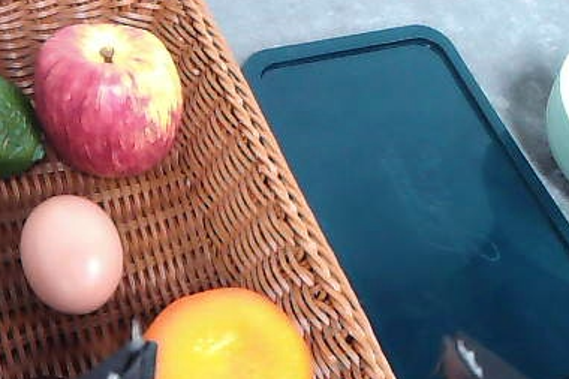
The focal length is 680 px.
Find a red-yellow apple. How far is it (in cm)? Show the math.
Location: (108, 96)
Edges: (108, 24), (108, 176)
Span in the image = 176 - 24 = 152 px
True span ≈ 7.5 cm
Depth = focal length * true span / span in the image = 680 * 7.5 / 152 = 33.6 cm
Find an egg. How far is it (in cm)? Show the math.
Location: (71, 247)
Edges: (71, 196), (71, 313)
Span in the image = 313 - 196 = 117 px
True span ≈ 5.4 cm
Depth = focal length * true span / span in the image = 680 * 5.4 / 117 = 31.4 cm
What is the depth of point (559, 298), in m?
0.409
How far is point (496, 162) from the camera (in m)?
0.454
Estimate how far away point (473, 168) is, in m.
0.447
